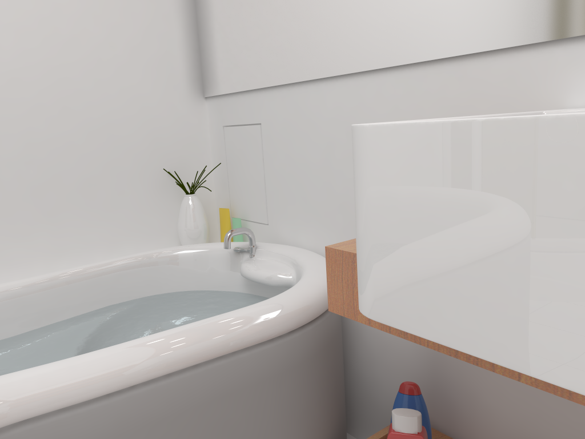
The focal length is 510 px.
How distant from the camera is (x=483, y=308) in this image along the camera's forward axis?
0.46m

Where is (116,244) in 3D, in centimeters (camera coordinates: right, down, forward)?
(-60, 9, 172)

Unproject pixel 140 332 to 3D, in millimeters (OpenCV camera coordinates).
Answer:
(-384, 285, 1279)

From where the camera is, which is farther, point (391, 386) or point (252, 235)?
point (252, 235)

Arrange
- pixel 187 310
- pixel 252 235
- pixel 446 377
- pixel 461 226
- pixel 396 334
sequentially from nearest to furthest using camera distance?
pixel 461 226 < pixel 396 334 < pixel 446 377 < pixel 187 310 < pixel 252 235

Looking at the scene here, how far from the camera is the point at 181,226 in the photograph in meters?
1.77

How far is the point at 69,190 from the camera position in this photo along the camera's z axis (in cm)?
161

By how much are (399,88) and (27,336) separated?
111 cm

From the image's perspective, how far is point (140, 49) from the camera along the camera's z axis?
5.58 ft

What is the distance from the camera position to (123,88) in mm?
1681

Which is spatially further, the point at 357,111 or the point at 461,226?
the point at 357,111

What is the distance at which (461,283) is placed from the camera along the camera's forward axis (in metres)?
0.47

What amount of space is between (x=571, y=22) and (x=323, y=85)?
641 mm

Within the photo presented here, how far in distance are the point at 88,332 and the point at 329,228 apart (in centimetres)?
70

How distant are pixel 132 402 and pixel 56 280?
66 centimetres

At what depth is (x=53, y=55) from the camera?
1541mm

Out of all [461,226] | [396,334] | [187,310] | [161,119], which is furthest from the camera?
[161,119]

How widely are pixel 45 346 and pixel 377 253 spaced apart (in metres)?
1.02

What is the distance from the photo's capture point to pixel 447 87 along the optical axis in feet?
3.51

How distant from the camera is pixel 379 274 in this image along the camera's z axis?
55 cm

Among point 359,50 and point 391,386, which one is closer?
point 359,50

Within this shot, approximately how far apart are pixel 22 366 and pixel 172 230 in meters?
0.77

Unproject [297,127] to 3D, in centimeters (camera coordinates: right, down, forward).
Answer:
(1, -27, 148)
